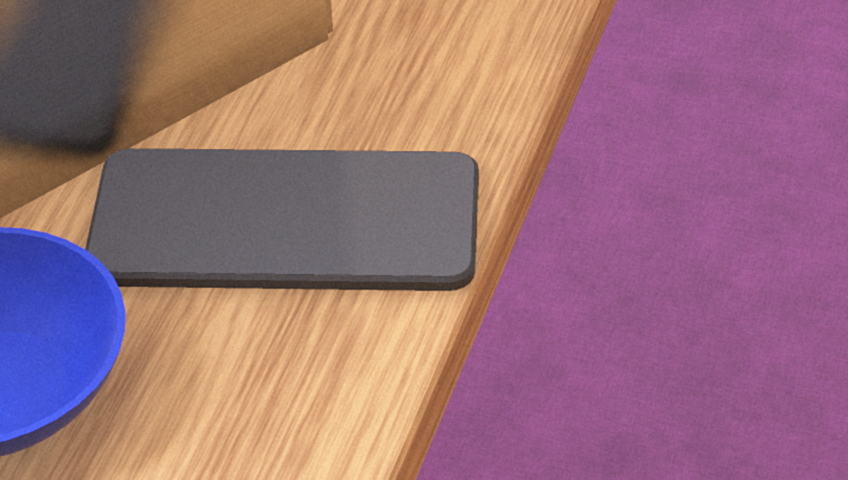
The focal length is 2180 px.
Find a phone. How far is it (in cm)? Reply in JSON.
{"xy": [287, 219], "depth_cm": 89.4}
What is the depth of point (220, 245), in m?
0.884
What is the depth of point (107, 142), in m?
0.928
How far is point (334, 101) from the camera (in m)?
0.957
